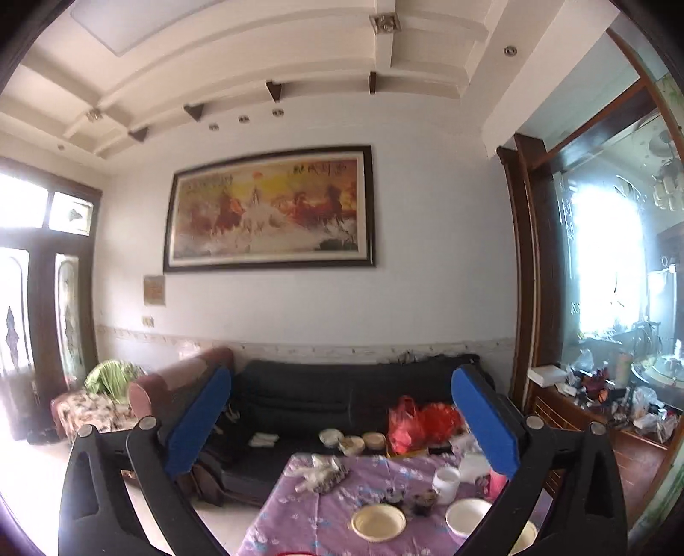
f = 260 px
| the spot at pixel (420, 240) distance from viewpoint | 1.9 meters |
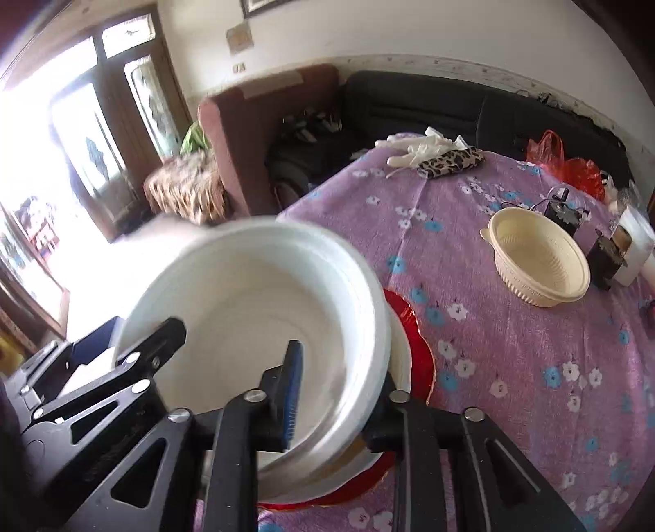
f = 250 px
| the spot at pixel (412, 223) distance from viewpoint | 0.3 meters |
